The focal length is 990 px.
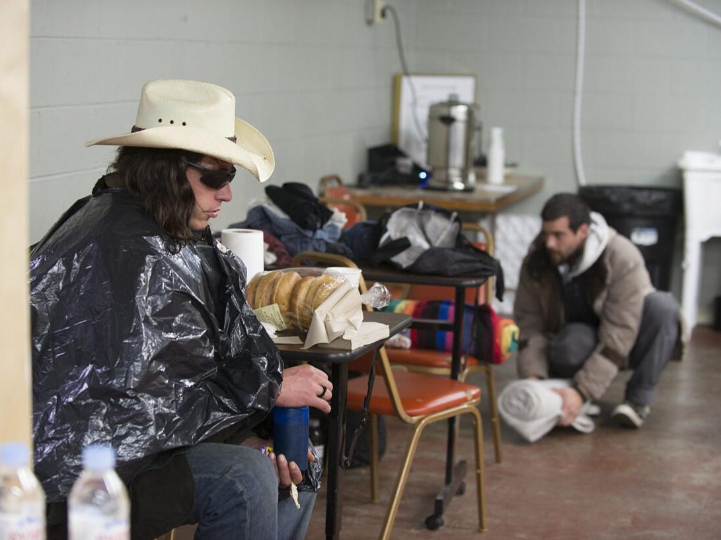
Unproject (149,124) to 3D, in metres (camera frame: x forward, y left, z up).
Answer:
(2.08, 0.44, 0.31)

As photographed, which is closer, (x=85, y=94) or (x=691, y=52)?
(x=85, y=94)

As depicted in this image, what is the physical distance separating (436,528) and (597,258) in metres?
1.48

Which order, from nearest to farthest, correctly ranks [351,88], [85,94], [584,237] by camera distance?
[85,94] → [584,237] → [351,88]

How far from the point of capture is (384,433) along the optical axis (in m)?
3.57

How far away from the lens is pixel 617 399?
443 centimetres

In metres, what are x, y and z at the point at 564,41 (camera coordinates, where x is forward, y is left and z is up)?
(5.98, -1.24, 1.39)

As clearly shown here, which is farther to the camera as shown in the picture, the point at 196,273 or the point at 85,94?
the point at 85,94

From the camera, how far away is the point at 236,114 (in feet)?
12.8

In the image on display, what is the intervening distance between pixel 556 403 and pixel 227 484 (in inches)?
89.8

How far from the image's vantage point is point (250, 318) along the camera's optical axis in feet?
6.74

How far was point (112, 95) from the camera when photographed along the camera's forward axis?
308 cm

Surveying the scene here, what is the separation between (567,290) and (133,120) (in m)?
1.95

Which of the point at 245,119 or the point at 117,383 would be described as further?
the point at 245,119

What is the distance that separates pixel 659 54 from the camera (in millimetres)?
5867

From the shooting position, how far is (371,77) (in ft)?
18.6

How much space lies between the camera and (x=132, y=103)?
3190 millimetres

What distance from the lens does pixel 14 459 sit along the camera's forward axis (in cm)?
97

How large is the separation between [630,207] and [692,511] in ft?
8.92

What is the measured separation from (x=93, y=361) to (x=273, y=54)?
2.78 m

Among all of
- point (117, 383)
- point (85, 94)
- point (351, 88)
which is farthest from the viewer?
point (351, 88)

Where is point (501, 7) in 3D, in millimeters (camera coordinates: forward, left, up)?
(6043, -862, 1609)

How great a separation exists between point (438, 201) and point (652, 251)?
59.7 inches
